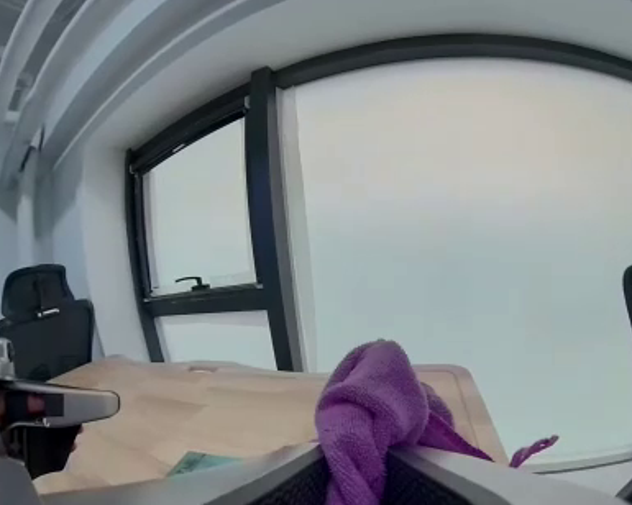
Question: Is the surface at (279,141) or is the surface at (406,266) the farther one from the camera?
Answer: The surface at (279,141) is farther.

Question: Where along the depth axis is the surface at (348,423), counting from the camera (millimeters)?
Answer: Estimated at 77 mm.

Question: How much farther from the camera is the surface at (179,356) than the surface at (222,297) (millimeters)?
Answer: The surface at (179,356) is farther by 185 mm.

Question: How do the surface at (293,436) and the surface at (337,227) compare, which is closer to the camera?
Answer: The surface at (293,436).

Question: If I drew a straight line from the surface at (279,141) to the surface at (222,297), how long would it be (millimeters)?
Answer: I'd say 651 mm.

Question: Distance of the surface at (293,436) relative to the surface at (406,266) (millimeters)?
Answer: Approximately 626 mm.

